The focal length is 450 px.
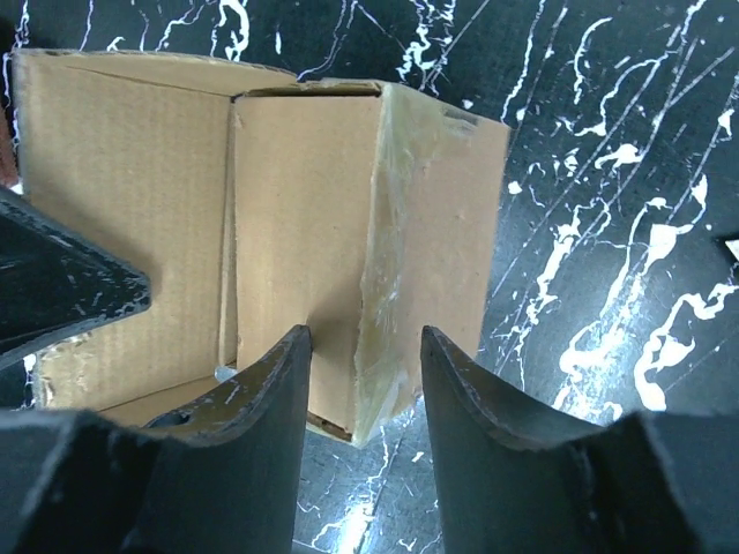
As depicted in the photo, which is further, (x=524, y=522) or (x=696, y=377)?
(x=696, y=377)

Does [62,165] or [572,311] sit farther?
[572,311]

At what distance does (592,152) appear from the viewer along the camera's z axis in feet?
0.741

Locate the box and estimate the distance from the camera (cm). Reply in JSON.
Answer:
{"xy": [303, 208], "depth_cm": 14.2}

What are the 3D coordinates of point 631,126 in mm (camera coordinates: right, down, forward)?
(127, -77, 221)

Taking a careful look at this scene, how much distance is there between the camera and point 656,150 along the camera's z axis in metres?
0.222

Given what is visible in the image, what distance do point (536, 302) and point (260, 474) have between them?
19.9 cm

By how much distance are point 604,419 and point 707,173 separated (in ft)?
0.461

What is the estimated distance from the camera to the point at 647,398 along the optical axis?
25.0 cm

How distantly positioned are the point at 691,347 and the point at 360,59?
0.761ft

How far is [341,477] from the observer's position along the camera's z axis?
283 millimetres

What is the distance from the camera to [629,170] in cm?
22.6

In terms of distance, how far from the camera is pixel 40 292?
0.115m

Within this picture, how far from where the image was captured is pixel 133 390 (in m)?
0.151

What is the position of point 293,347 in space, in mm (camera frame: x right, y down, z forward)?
(-22, 18, 123)

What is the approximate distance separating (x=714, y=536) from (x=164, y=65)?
0.452 ft

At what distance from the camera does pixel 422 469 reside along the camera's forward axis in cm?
27.6

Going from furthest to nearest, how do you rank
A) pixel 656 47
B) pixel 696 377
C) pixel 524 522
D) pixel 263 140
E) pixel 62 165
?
1. pixel 696 377
2. pixel 656 47
3. pixel 263 140
4. pixel 62 165
5. pixel 524 522
